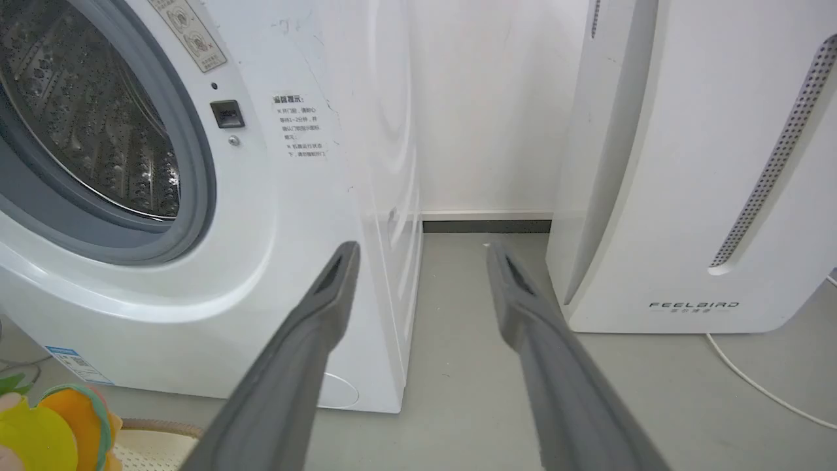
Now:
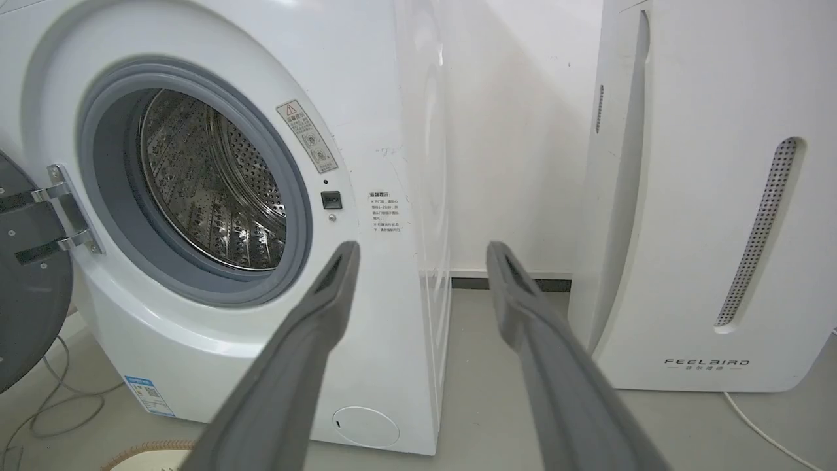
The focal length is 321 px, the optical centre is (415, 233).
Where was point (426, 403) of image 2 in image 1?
[385, 365]
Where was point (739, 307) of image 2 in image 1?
[738, 245]
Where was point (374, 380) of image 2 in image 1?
hidden
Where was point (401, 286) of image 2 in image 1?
[338, 233]
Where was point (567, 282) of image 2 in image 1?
[547, 222]
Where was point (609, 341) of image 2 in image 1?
[592, 286]
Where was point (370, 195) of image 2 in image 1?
[274, 101]
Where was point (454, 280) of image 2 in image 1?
[425, 224]
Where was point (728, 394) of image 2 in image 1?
[711, 335]
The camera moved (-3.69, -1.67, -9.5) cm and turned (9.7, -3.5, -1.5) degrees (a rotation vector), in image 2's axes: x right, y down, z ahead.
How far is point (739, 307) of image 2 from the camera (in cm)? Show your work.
In image 1: (738, 245)
Lens distortion: too large to triangulate
Depth by eye ≈ 51.2 cm
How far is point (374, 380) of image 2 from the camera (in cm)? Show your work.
In image 1: hidden, so can't triangulate
Depth by eye ≈ 47.8 cm
